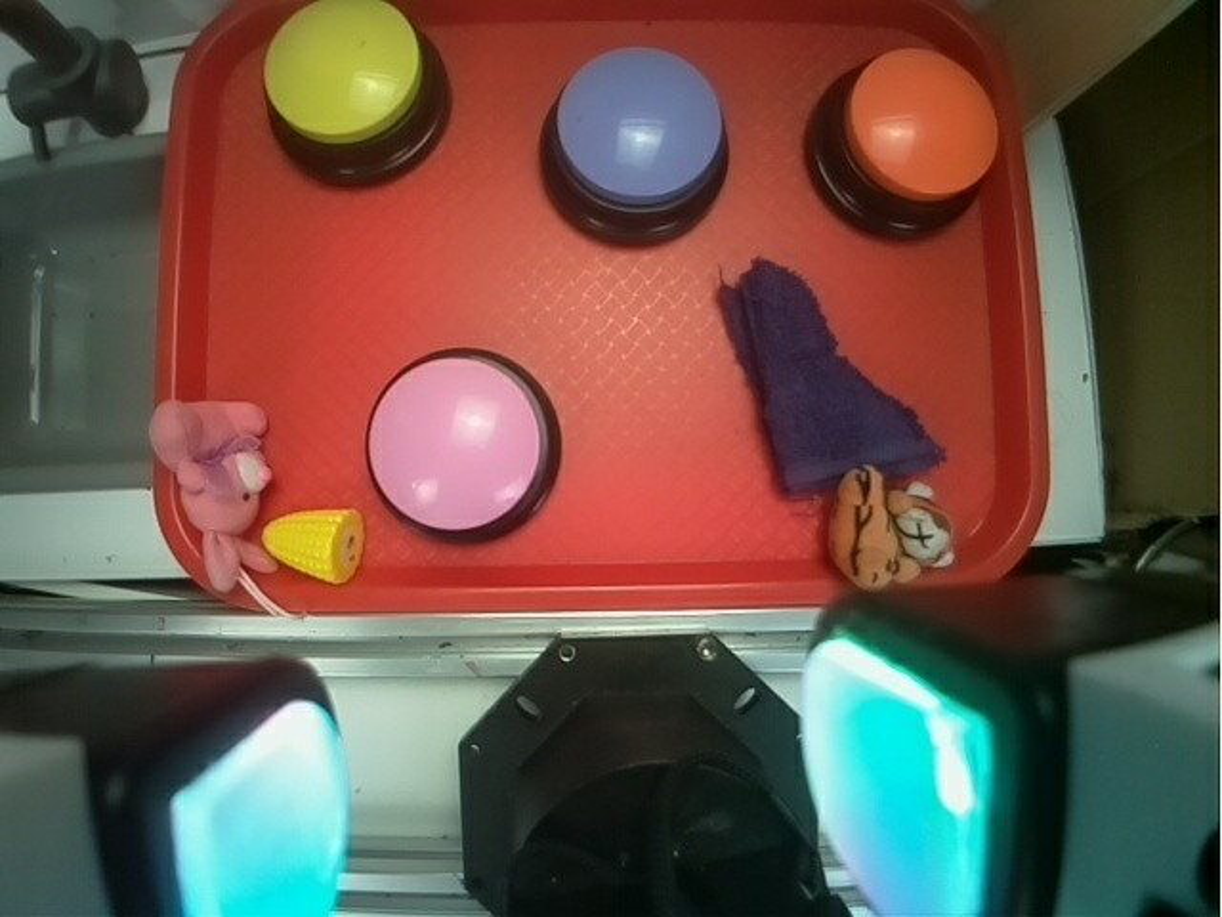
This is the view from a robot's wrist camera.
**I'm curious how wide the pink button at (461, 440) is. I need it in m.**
approximately 0.082 meters

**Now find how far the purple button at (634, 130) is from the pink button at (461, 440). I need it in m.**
approximately 0.152 meters

